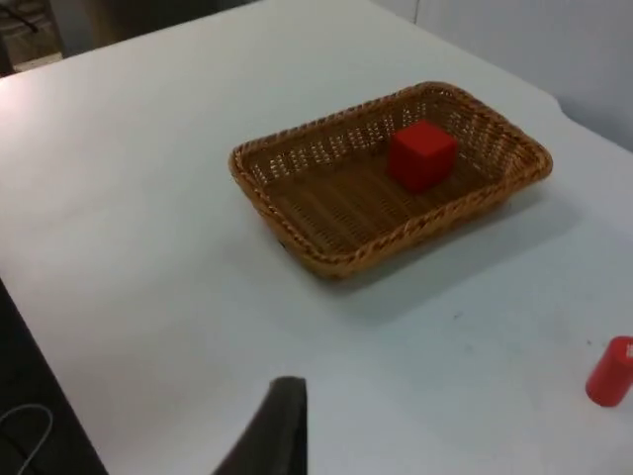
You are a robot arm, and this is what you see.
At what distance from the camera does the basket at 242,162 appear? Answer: 22.9 in
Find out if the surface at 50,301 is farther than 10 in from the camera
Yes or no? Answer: yes
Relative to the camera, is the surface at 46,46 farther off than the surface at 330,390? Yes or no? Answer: yes
